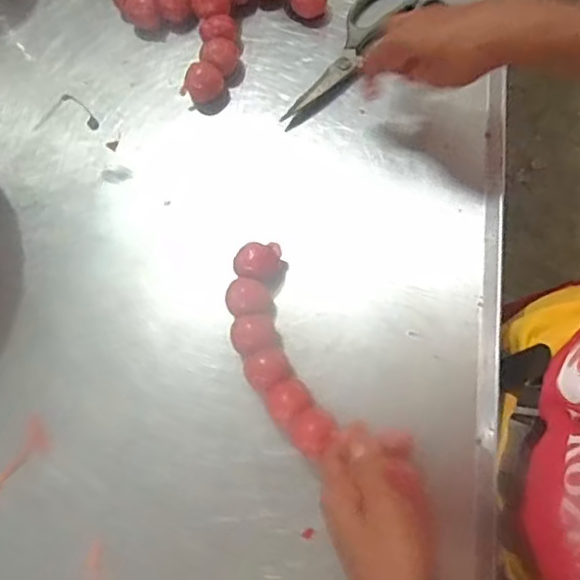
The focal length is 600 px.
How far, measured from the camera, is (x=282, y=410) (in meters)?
0.48

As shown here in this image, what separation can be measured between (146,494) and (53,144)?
1.145ft

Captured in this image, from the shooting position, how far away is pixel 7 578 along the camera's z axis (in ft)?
1.63

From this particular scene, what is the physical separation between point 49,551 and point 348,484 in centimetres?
26.1

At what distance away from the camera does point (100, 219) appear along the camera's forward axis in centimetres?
57.8

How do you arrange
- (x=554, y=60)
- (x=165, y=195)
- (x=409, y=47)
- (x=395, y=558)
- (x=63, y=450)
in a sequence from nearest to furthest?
(x=395, y=558), (x=554, y=60), (x=409, y=47), (x=63, y=450), (x=165, y=195)

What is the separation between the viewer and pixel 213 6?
1.958 ft

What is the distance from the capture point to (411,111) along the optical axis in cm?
57.2

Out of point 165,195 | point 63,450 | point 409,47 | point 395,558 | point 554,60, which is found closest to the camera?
point 395,558

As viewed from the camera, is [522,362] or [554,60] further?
[522,362]

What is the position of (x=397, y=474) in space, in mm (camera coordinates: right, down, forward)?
(79, 133, 438)

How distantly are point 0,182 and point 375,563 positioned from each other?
0.50m

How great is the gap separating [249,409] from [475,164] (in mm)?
307

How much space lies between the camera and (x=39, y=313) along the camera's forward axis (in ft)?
1.81

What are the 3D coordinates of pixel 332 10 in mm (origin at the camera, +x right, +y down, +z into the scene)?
(45, -292, 617)

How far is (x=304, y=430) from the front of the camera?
46.4 centimetres

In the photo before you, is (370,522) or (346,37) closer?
(370,522)

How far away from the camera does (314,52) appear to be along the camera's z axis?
23.92 inches

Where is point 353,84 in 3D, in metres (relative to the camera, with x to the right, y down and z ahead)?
(0.063, -0.200, 0.577)

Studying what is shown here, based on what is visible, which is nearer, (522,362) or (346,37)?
(522,362)

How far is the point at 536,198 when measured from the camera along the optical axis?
136.1 cm

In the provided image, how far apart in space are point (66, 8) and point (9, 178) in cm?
20.9

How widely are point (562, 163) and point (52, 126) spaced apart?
3.805 ft
